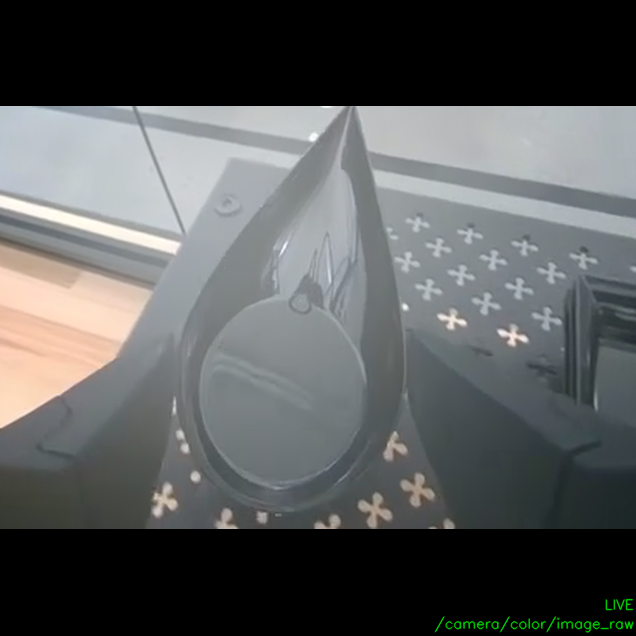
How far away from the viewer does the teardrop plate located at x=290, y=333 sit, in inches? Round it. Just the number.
4

